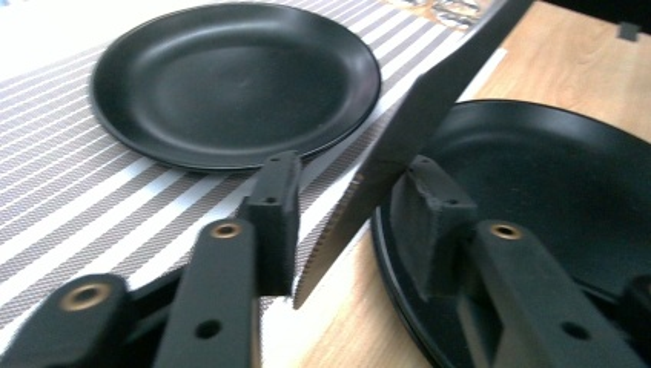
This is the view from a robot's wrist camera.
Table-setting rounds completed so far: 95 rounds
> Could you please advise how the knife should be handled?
Carefully, avoiding the toothed edge.
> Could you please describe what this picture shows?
A black two-fingered gripper is at work above a wooden table with dark dishes and a striped mat.
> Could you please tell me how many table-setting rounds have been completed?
95 rounds
> Tell me how far into the scene the serrated blade located at column 415, row 121 sits, measured from the camera. Roughly is fine.
8 centimeters
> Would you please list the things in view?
I can see two black plates, a knife, a striped placemat, a wooden table and gripper fingers.
